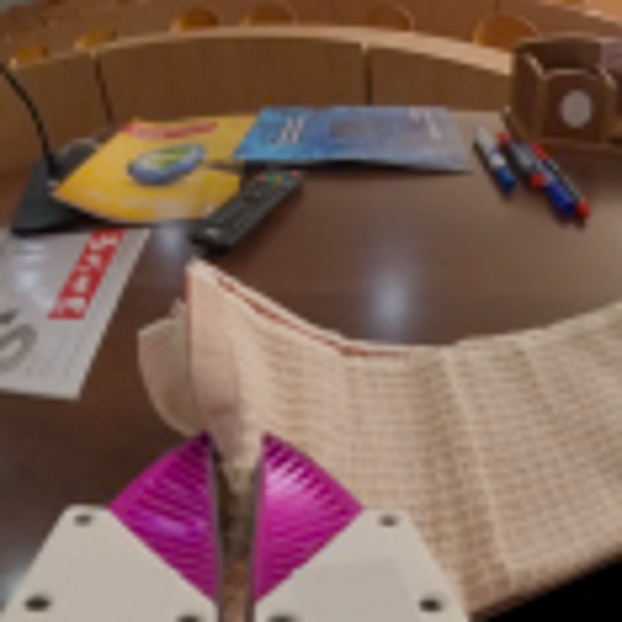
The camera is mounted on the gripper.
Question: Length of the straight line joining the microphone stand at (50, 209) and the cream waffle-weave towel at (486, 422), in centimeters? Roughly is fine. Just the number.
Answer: 49

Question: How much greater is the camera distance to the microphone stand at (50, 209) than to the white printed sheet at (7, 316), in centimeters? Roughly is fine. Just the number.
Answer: 11

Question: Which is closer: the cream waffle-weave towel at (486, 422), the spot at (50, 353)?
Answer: cream waffle-weave towel at (486, 422)

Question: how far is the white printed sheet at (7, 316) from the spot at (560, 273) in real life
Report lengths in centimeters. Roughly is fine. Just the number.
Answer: 49

